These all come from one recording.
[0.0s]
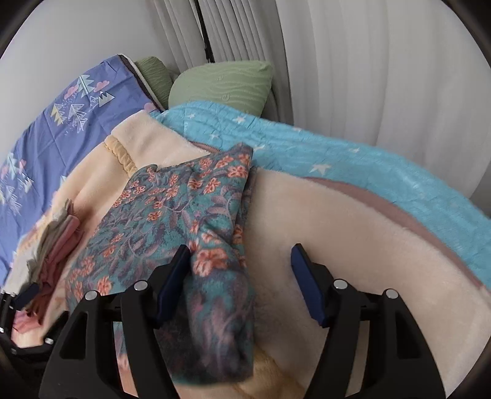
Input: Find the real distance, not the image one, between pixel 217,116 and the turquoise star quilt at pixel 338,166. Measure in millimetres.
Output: Going straight from pixel 217,116 to the turquoise star quilt at pixel 338,166 covers 306 millimeters.
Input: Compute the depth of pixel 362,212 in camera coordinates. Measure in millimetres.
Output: The camera is separated from pixel 362,212 by 101 millimeters.
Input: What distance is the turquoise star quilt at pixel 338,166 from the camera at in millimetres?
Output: From the viewpoint of this photo, the turquoise star quilt at pixel 338,166 is 208 millimeters away.
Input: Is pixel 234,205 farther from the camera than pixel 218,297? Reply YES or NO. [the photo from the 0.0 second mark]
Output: YES
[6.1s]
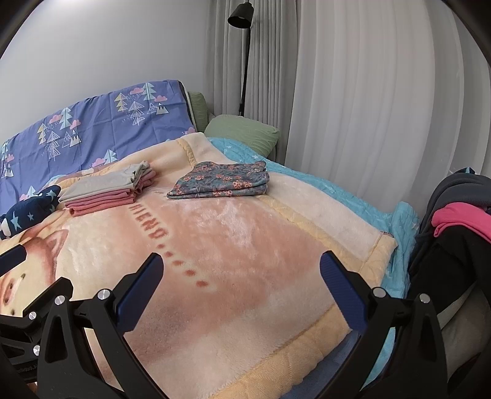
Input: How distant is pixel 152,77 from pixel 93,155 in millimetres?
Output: The distance from pixel 93,155 to pixel 152,77 is 749 millimeters.
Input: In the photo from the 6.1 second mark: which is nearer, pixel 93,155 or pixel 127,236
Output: Between pixel 127,236 and pixel 93,155, the nearer to the camera turns out to be pixel 127,236.
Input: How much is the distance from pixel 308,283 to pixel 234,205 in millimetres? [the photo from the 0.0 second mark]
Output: The distance of pixel 308,283 from pixel 234,205 is about 64 millimeters.
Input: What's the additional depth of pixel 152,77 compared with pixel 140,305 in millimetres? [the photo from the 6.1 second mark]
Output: The additional distance from the camera to pixel 152,77, beyond pixel 140,305, is 1002 millimeters.
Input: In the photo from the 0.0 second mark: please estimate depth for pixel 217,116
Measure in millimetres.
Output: In camera coordinates, pixel 217,116 has a depth of 406 millimeters.
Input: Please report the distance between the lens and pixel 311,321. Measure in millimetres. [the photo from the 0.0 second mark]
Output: Pixel 311,321 sits 71 millimeters from the camera.
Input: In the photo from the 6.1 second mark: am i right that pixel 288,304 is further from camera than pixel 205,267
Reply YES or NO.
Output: NO
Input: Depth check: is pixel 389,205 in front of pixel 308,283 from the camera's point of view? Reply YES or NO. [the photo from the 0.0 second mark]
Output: NO
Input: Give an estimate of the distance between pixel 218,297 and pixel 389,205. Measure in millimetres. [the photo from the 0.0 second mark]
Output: In the real scene, pixel 218,297 and pixel 389,205 are separated by 138 millimeters, point to point.
